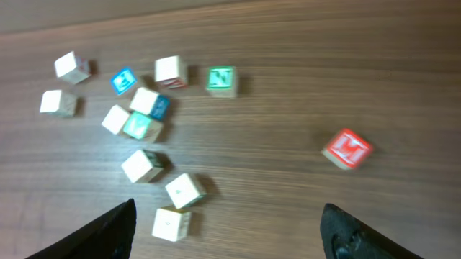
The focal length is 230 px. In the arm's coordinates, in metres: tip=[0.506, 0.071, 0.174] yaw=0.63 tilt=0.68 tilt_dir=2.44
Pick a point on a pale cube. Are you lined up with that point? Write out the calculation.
Pale cube: pixel (186, 191)
Where the gripper would land if lowered straight down: (259, 194)
Offset right in the image ≈ -0.078 m
Offset up in the image ≈ 0.004 m
Image right, in the arm's axes = (cos(yaw), sin(yaw)) = (cos(0.63), sin(0.63)) = (0.808, 0.589)
Image up, in the arm's axes = (-sin(yaw), cos(yaw)) = (-0.589, 0.808)
Move = offset right · image right + offset up · image up = -0.078 · (0.808, 0.589) + 0.004 · (-0.589, 0.808) = (-0.065, -0.043) m
Goal = tip + move = (0.506, 0.071) + (-0.065, -0.043) = (0.441, 0.028) m
Length of the move = √((-0.065)² + (-0.043)²) = 0.078 m
Lined up (within 0.02 m)? 0.078 ≥ 0.02, so no
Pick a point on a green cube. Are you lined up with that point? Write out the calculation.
Green cube: pixel (223, 79)
Where the gripper would land if lowered straight down: (259, 194)
Offset right in the image ≈ -0.037 m
Offset up in the image ≈ 0.133 m
Image right, in the arm's axes = (cos(yaw), sin(yaw)) = (cos(0.63), sin(0.63)) = (0.808, 0.589)
Image up, in the arm's axes = (-sin(yaw), cos(yaw)) = (-0.589, 0.808)
Move = offset right · image right + offset up · image up = -0.037 · (0.808, 0.589) + 0.133 · (-0.589, 0.808) = (-0.108, 0.086) m
Goal = tip + move = (0.506, 0.071) + (-0.108, 0.086) = (0.398, 0.157) m
Length of the move = √((-0.108)² + 0.086²) = 0.138 m
Lined up (within 0.02 m)? 0.138 ≥ 0.02, so no
